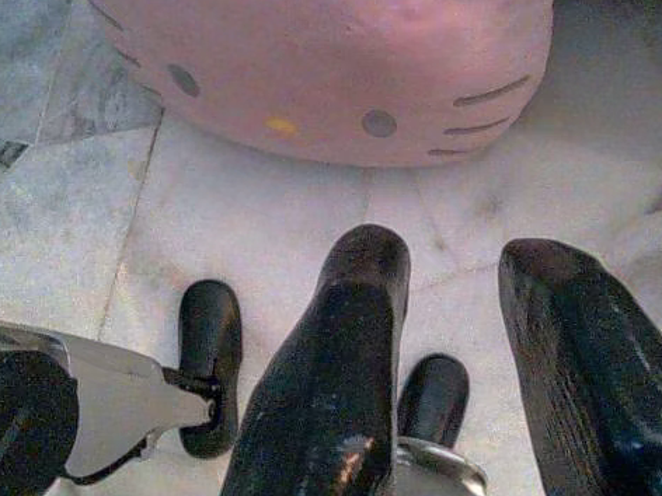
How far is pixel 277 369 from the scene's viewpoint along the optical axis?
2.54 inches

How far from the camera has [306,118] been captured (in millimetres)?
519

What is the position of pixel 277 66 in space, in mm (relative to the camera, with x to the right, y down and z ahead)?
(-44, -149, 463)

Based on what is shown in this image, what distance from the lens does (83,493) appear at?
67.6 cm

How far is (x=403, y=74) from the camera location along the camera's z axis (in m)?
0.435

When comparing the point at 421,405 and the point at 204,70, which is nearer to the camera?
the point at 204,70

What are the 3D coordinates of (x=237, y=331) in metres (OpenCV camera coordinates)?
(-0.103, 0.093, 0.651)

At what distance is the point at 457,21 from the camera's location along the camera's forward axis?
0.395 m

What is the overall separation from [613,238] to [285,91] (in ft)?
1.323

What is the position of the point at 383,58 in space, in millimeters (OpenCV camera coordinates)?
(40, -145, 423)

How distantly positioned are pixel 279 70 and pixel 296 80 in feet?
0.052

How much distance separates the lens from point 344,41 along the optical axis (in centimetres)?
41.7

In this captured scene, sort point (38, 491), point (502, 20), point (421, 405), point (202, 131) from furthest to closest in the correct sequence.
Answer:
point (202, 131) > point (421, 405) > point (502, 20) > point (38, 491)

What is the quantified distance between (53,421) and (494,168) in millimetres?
497

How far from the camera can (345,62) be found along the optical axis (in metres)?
0.437

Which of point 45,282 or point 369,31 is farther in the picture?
point 45,282

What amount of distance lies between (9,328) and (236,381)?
29.9 cm

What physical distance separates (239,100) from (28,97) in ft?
1.148

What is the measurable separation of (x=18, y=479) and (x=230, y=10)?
0.335 metres

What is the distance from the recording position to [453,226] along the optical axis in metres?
0.642

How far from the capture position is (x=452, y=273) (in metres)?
0.641

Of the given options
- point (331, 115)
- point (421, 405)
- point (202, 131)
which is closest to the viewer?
point (331, 115)

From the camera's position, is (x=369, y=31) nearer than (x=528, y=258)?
No
